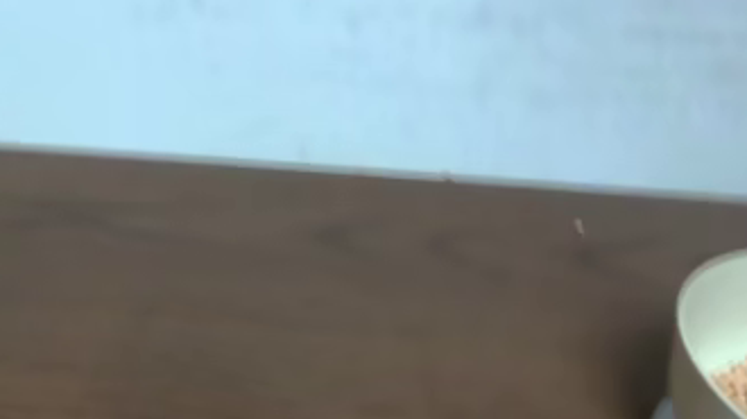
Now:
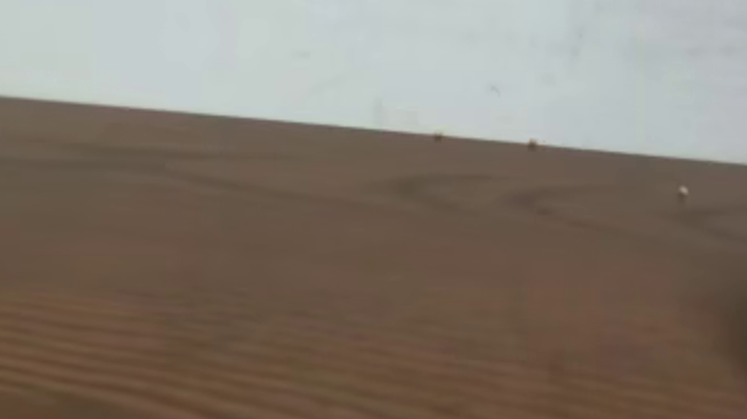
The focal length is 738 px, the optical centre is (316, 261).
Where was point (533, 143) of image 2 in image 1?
[447, 174]
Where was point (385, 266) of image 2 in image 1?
[309, 324]
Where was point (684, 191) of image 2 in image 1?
[579, 225]
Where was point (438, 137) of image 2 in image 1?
[359, 172]
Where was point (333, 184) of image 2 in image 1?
[262, 234]
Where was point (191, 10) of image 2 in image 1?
[119, 62]
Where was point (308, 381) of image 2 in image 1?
out of view
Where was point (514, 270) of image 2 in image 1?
[424, 322]
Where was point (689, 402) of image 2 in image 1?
out of view
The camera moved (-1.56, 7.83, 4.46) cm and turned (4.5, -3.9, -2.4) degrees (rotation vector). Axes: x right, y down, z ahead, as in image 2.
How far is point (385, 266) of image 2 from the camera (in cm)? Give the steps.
Same point in image 1: (309, 324)
Lens distortion: small
With the camera's turn undone = (309, 324) rotated by (-4.5, 3.9, 2.4) degrees = (356, 384)
Parallax in y = 384 - 266 = 118 px
Pixels from centre = 384 - 261 = 123 px
Depth = (focal length * move down - pixels from centre * move ahead) / parallax = (738 * 7.83 - 123 * 4.46) / 118 = (5778.54 - 548.58) / 118 = 5229.96 / 118 = 44.3 cm
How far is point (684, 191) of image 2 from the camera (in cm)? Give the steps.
Same point in image 1: (579, 225)
Lens distortion: small
With the camera's turn undone = (579, 225) rotated by (-4.5, 3.9, 2.4) degrees = (637, 295)
Parallax in y = 295 - 191 = 104 px
Pixels from centre = 295 - 261 = 34 px
Depth = (focal length * move down - pixels from centre * move ahead) / parallax = (738 * 7.83 - 34 * 4.46) / 104 = (5778.54 - 151.64) / 104 = 5626.9 / 104 = 54.1 cm
